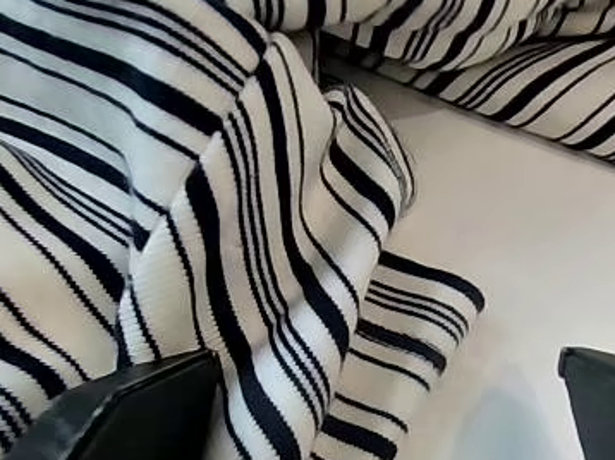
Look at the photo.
Seen from the camera, pixel (45, 263) lies at a depth of four inches.
Seen from the camera, the fabric at (109, 196) lies at a depth of four inches.
Seen from the camera, pixel (93, 84) lies at a depth of four inches.
Seen from the camera, pixel (24, 265) lies at a depth of four inches.
Seen from the camera, pixel (198, 12) lies at a depth of four inches.
Seen from the camera, pixel (88, 248) lies at a depth of four inches.
